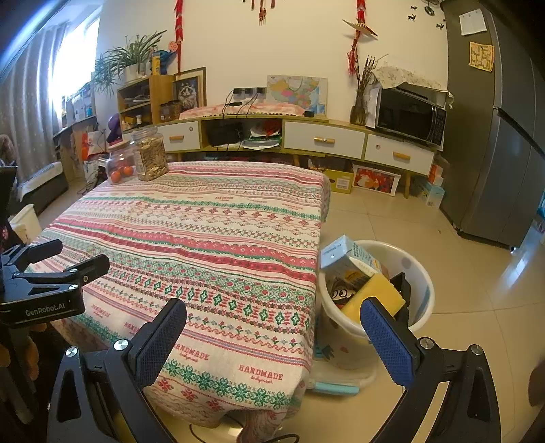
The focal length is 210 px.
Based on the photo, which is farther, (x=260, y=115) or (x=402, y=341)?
(x=260, y=115)

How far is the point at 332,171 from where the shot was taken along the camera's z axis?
111.8 centimetres

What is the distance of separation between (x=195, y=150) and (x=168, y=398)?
138.9cm

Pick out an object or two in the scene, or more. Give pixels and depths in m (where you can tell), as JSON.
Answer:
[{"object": "yellow sponge", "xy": [373, 292]}, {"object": "microwave", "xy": [409, 116], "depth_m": 0.826}, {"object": "pale blue carton", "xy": [344, 252], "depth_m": 0.257}, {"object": "low cabinet", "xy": [324, 140], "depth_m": 1.076}, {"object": "white waste bin", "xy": [421, 276], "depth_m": 0.276}, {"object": "grey fridge", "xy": [497, 136]}]

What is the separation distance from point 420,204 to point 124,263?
152.6 cm

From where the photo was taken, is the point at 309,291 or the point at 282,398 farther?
the point at 309,291

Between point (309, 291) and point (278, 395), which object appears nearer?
point (278, 395)

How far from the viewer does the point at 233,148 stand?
1.171m

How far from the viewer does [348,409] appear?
349 mm

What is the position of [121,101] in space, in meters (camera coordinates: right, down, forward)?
(-1.172, -1.058, 1.022)

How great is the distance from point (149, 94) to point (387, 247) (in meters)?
1.681

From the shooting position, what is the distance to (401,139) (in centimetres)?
95.3

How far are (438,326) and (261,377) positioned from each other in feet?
2.190

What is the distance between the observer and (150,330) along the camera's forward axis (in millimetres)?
71

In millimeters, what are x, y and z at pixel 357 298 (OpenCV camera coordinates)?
(113, 79, 260)

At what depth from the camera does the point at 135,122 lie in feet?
3.863

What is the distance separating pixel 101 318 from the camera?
0.179m

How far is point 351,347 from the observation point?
10.33 inches
